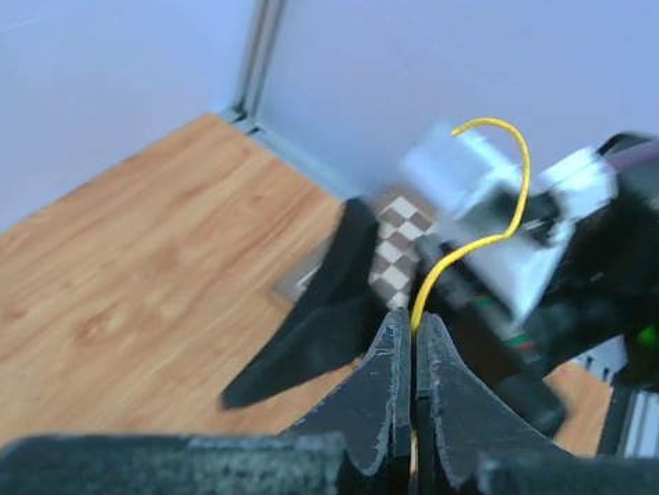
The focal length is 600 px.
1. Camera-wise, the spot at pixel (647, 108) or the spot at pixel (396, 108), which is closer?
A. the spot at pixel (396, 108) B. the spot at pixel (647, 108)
B
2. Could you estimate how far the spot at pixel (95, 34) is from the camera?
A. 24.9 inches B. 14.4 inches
A
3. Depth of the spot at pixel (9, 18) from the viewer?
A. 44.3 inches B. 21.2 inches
B
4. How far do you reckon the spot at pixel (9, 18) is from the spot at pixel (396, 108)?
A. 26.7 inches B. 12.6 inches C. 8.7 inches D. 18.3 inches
D
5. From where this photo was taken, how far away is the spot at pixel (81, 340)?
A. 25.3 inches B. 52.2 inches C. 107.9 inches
A
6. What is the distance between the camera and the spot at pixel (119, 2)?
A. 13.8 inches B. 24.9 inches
B
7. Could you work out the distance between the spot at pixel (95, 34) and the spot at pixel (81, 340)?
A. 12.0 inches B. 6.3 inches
A
